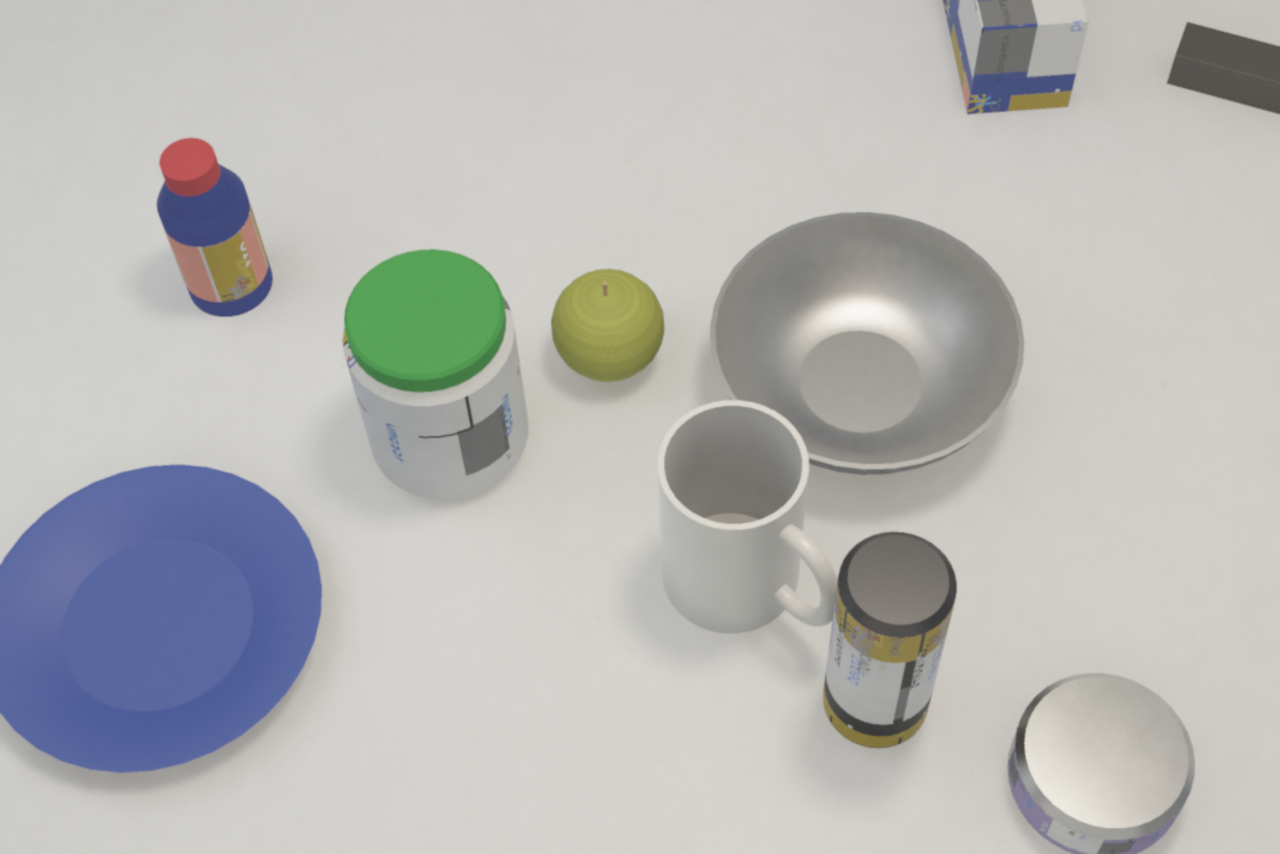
**distance from camera to the mug @ <737, 486> in centimeters? Leave out the unit.**
98.9

**From the camera, how far is the bowl @ <869, 339> in centimeters? Leave out the unit.**
107.1

**Depth estimate for the can @ <1100, 765>, please. (in centimeters) Leave out the unit.**
89.9

**Find the distance between the spot at pixel <273, 88> and the bowl @ <869, 339>. (in centimeters) Leave out the unit.**
41.2

**Tell me the distance from the viewpoint to the spot at pixel <273, 88>. (in centimeters) Leave out the unit.**
119.0

**Give me the depth of the spot at pixel <680, 380>. (in centimeters) Leave out the unit.**
106.4

